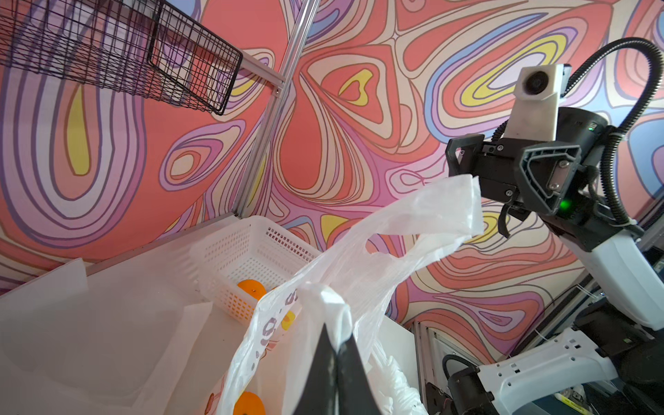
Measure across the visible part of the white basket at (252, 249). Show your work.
Real span ≈ 24.7 cm
Edges: (207, 298), (280, 226)
Span in the image = √((280 - 207)² + (298 - 226)²) = 103 px
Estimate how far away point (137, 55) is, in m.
0.362
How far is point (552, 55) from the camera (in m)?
0.547
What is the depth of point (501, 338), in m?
0.716
